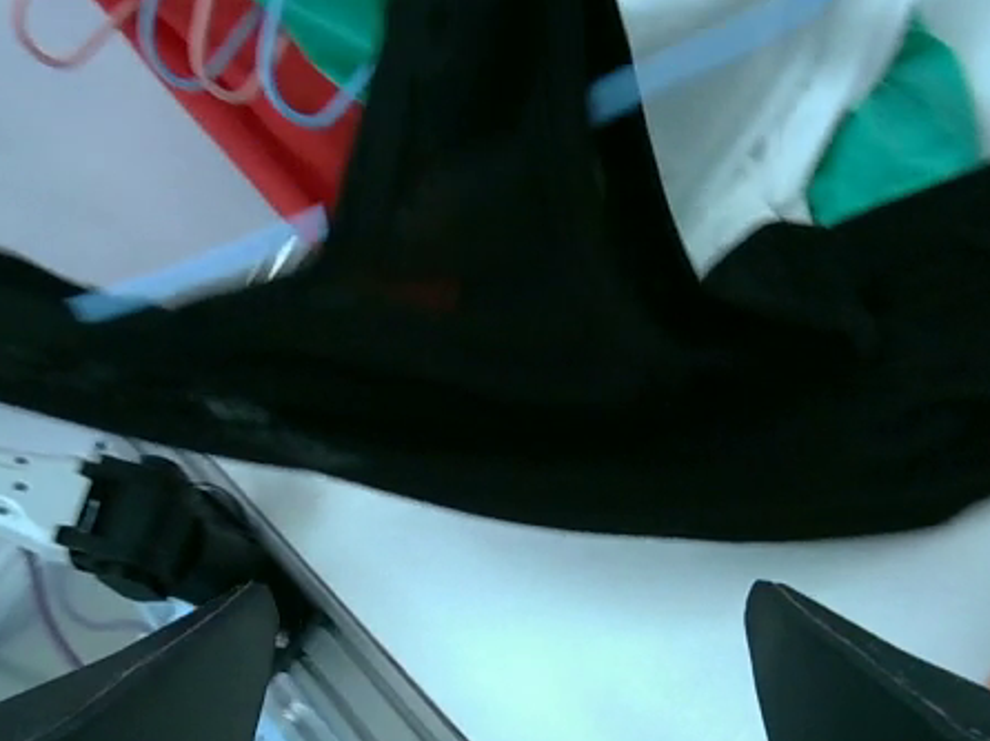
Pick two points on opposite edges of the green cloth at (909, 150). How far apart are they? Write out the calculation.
Actual size ~ 6.6 cm
Edges: (853, 111), (949, 178)
Size in the image = sqrt((949 - 853)**2 + (178 - 111)**2) = 117 px
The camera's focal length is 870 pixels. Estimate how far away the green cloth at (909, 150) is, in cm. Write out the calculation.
Distance = focal length * actual size / size in the image = 870 * 6.6 / 117 = 49.1 cm
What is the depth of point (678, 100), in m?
0.442
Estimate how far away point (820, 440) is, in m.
0.436
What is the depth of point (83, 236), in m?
0.763
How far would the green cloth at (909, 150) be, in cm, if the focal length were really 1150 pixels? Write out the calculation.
Distance = focal length * actual size / size in the image = 1150 * 6.6 / 117 = 64.9 cm
